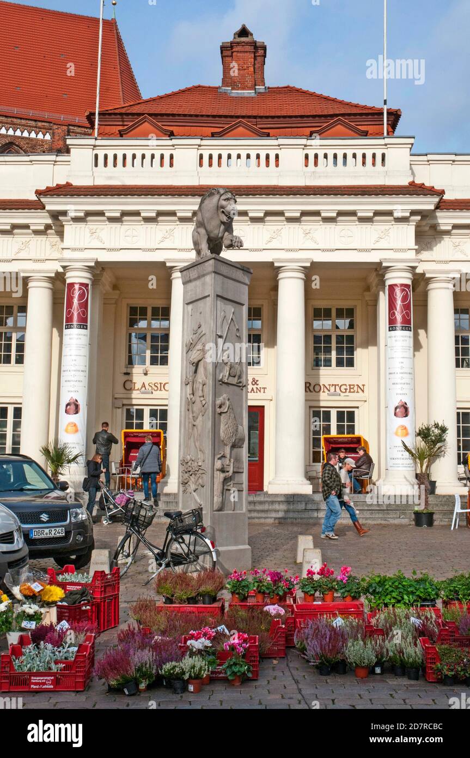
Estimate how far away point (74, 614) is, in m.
7.012
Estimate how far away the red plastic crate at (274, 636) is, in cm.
650.4
